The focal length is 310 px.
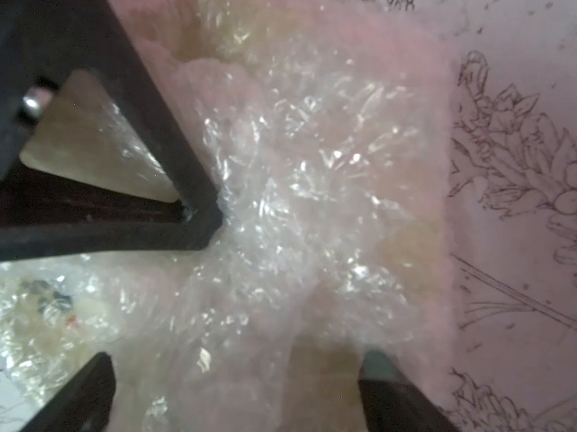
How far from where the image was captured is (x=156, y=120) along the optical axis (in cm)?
7.2

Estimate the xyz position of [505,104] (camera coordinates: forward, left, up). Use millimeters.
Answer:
(125, -77, 38)

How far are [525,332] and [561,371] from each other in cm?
1.7

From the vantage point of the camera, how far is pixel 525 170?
0.13 m

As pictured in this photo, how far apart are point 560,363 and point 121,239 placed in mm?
152

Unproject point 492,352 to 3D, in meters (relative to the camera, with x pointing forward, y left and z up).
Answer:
(0.127, -0.070, -0.045)

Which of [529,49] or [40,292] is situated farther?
[529,49]

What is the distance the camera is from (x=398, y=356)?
4.63 inches

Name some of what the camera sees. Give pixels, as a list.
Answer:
- plate (97, 153)
- wrap (303, 192)

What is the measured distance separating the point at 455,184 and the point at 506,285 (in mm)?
38

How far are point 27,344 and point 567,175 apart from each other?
0.20 metres

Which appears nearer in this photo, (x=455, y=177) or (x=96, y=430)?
(x=96, y=430)

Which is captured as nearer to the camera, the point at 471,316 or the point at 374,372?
the point at 374,372

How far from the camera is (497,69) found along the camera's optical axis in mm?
125

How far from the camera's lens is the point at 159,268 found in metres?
0.10

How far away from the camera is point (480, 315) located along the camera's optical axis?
127 millimetres

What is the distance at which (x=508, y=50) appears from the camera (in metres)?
0.12

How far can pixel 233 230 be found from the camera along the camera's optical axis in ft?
0.33
